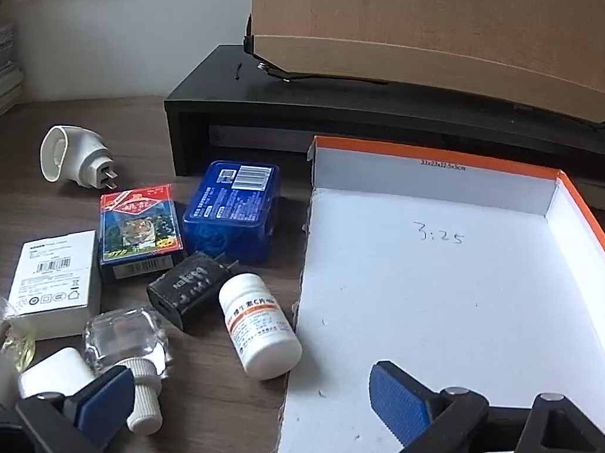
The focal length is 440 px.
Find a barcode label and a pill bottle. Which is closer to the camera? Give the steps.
Barcode label: pixel (152, 265), depth ≈ 29.7 cm
Pill bottle: pixel (266, 345), depth ≈ 21.8 cm
Compare the depths: 21.8 < 29.7
Answer: pill bottle
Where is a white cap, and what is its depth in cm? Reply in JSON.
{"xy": [145, 419], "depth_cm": 19.6}
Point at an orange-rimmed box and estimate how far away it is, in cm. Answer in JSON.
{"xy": [476, 273], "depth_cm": 28.9}
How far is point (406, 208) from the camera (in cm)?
34.7
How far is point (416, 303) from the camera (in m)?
0.272
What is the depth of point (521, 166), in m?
0.318
